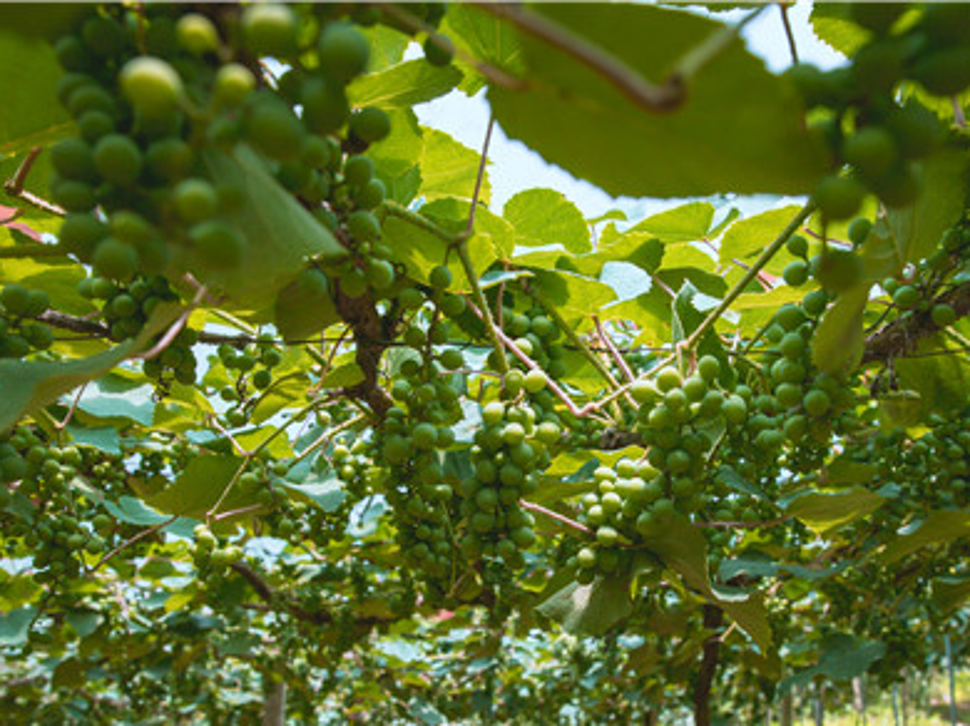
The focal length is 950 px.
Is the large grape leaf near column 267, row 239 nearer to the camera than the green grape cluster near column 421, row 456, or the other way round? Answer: large grape leaf
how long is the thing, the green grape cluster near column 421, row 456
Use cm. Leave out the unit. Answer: 18.8
